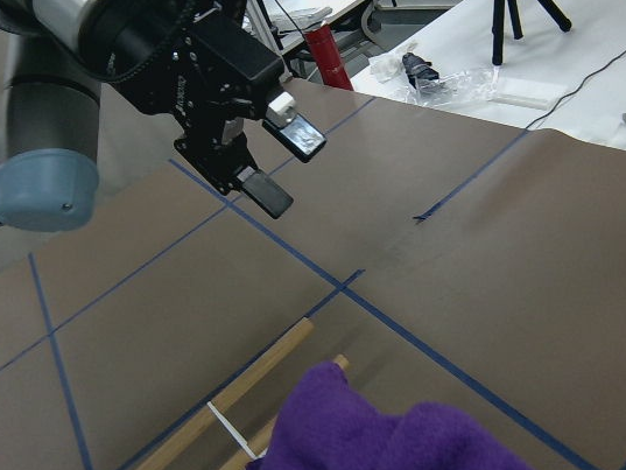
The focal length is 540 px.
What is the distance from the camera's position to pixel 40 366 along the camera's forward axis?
36.15 inches

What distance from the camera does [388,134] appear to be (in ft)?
3.369

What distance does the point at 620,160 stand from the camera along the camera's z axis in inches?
28.23

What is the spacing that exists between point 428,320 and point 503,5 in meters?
0.904

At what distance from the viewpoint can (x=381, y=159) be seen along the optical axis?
3.186 ft

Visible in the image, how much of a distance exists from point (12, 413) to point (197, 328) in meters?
0.327

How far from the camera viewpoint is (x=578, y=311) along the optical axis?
22.56 inches

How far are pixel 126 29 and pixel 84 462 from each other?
0.588m

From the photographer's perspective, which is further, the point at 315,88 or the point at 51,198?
the point at 315,88

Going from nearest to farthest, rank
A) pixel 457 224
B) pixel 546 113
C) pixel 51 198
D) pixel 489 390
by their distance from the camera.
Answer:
1. pixel 51 198
2. pixel 489 390
3. pixel 457 224
4. pixel 546 113

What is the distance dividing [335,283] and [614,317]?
356mm

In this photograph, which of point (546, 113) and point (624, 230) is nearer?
point (624, 230)

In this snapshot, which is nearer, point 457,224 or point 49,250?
point 457,224

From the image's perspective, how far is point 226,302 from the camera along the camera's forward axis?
84.2cm

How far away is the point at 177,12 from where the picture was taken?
13.86 inches

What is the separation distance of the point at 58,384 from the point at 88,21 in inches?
27.09

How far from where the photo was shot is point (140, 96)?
1.212 ft

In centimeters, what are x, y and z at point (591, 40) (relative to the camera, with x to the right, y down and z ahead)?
(62.2, -43.5, 118.8)

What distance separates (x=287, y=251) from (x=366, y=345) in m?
0.266

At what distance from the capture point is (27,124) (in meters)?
0.392

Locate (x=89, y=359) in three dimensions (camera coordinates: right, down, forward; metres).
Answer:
(-0.360, 0.201, 0.875)

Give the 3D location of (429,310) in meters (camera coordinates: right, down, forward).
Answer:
(0.143, 0.093, 0.660)

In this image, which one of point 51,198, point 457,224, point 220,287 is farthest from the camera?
point 220,287
